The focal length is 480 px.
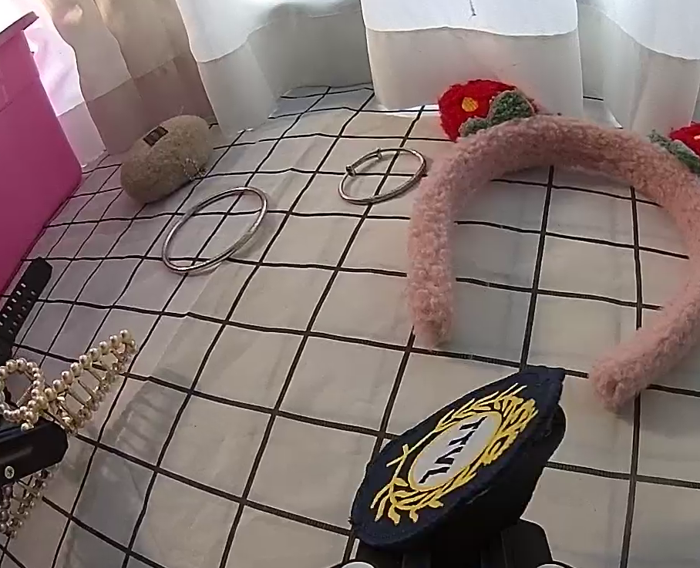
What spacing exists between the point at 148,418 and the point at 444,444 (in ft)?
0.54

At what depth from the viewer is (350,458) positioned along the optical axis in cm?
16.8

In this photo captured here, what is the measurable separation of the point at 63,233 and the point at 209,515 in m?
0.31

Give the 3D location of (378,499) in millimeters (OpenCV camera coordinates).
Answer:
(5, 45, 92)

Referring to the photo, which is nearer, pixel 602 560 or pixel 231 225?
pixel 602 560

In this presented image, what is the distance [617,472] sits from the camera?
0.445 ft

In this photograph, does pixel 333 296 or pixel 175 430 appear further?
pixel 333 296

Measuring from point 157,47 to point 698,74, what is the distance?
1.304 feet

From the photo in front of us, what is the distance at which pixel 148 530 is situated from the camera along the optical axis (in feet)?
0.55

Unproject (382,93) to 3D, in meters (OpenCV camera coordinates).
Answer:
(0.017, -0.136, 0.318)

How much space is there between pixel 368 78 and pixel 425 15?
13.2cm

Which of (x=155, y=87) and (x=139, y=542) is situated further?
(x=155, y=87)

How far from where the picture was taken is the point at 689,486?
0.12 meters

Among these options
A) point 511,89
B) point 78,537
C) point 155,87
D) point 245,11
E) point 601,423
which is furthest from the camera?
point 155,87

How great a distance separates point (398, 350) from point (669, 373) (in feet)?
0.37

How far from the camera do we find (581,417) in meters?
0.15

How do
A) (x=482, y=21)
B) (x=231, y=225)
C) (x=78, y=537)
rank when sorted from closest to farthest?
(x=78, y=537) < (x=482, y=21) < (x=231, y=225)

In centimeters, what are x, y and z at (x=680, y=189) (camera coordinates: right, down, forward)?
(15.5, -5.4, 18.7)

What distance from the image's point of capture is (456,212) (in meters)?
0.22

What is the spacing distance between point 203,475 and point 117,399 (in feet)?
0.24

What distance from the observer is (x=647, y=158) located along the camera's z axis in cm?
20.1

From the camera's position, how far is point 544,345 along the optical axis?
177 millimetres

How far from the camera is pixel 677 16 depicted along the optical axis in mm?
177
